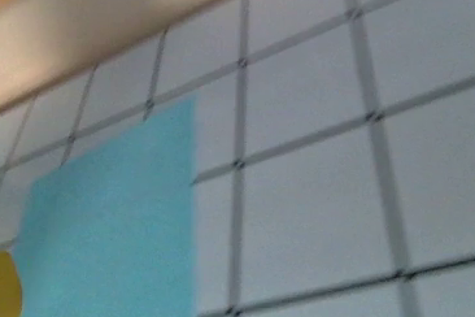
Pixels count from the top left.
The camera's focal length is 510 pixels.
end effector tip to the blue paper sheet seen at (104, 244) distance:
32 cm.
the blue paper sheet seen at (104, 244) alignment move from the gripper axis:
12 cm to the left, 20 cm down.
